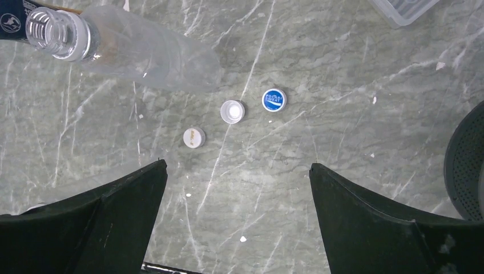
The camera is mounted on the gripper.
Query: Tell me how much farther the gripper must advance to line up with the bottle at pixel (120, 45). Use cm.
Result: Roughly 8.4 centimeters.
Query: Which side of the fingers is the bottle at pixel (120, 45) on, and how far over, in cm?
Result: 8.7 centimeters to the left.
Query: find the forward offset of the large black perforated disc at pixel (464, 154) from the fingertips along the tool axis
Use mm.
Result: Roughly 82 millimeters.
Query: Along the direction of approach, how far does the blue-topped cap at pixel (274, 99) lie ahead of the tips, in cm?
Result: Roughly 15.4 centimeters.
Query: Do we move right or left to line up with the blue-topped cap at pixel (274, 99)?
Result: Right.
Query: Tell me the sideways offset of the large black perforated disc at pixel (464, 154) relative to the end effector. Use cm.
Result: 25.3 centimeters to the right.
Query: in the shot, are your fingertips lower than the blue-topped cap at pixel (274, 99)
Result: Yes.
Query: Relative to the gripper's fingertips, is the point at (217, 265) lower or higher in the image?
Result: Lower.
